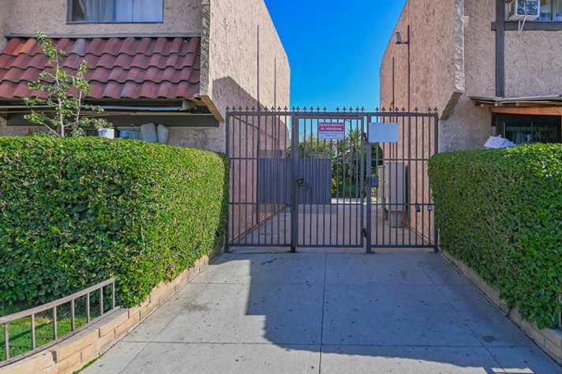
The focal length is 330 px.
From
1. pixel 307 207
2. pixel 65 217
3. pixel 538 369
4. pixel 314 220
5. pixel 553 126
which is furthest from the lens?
pixel 307 207

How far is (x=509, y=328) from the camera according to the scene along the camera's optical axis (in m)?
3.73

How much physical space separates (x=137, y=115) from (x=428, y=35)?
6699 millimetres

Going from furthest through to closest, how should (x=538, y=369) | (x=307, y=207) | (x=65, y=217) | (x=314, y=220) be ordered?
1. (x=307, y=207)
2. (x=314, y=220)
3. (x=65, y=217)
4. (x=538, y=369)

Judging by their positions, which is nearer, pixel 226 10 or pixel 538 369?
pixel 538 369

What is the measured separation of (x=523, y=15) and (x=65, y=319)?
9007mm

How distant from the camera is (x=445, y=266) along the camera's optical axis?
576 centimetres

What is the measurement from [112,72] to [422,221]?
7.04 metres

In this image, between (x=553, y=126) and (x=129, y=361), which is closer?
(x=129, y=361)

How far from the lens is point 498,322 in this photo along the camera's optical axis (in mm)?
3882

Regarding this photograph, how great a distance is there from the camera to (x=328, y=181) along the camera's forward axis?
23.7ft

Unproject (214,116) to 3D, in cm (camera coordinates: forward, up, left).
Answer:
(668, 142, 127)

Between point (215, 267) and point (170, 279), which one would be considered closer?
point (170, 279)

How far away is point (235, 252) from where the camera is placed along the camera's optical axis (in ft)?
23.2

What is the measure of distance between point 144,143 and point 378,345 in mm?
3735

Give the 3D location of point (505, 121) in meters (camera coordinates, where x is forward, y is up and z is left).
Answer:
(6.20, 1.37, -4.74)

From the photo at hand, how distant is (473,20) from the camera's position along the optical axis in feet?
20.3

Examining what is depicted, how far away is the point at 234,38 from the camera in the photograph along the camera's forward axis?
7.61m

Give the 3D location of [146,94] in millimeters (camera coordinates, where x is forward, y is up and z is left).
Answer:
(6183, 1682, 2347)

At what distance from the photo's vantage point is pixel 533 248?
3.33m

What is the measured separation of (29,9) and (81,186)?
18.1 feet

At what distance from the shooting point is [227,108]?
706cm

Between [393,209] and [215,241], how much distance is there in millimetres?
5006
